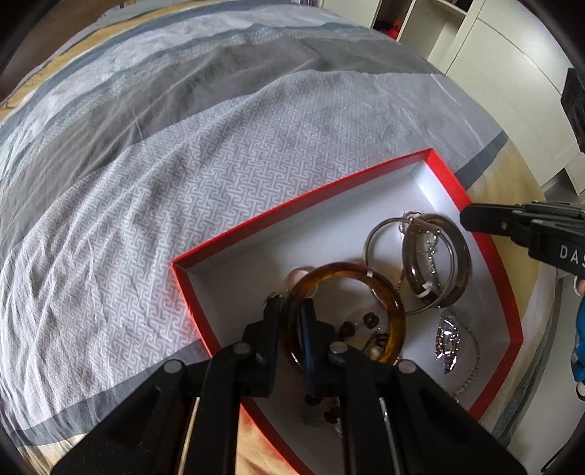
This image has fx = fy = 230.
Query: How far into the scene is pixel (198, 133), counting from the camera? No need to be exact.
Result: Approx. 6 in.
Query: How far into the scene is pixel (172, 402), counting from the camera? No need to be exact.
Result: Approx. 2 in.
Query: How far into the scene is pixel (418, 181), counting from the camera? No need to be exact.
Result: Approx. 7 in.
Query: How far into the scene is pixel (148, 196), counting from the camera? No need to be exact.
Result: Approx. 5 in.
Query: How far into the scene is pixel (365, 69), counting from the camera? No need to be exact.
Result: Approx. 9 in.
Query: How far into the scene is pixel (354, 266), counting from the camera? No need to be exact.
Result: Approx. 5 in.
